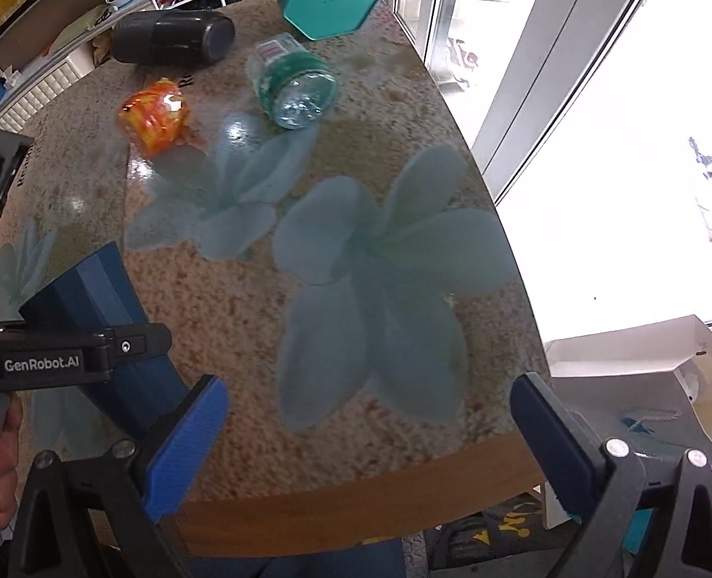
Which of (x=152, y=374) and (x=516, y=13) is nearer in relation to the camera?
(x=152, y=374)

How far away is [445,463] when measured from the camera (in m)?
0.214

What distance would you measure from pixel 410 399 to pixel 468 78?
1.306 meters

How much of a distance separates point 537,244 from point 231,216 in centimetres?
76.3

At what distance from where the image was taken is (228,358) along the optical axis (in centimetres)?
23.5

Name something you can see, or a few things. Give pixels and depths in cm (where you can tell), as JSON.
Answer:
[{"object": "black cylinder", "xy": [169, 38], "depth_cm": 25.0}, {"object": "white carton", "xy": [642, 372], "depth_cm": 21.6}, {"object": "clear green-labelled jar", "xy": [294, 84]}, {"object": "round flower-patterned table", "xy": [346, 291], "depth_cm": 24.4}, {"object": "orange plastic cup", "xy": [153, 114], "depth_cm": 22.8}]

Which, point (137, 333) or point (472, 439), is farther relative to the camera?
point (472, 439)

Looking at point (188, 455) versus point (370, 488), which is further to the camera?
point (370, 488)

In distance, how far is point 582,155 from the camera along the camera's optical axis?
19.32 inches

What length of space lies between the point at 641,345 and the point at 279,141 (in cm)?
40.9

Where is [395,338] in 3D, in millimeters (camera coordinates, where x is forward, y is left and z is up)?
(235, -28, -35)

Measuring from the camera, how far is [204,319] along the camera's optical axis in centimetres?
24.2

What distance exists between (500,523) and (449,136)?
61.0 centimetres

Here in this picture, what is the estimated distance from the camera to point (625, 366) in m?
0.252

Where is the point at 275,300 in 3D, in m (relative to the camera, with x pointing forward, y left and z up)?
(0.243, 0.059, -0.009)

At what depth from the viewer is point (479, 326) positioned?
0.772 feet

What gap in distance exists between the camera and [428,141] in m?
0.271

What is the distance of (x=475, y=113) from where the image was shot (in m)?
1.129
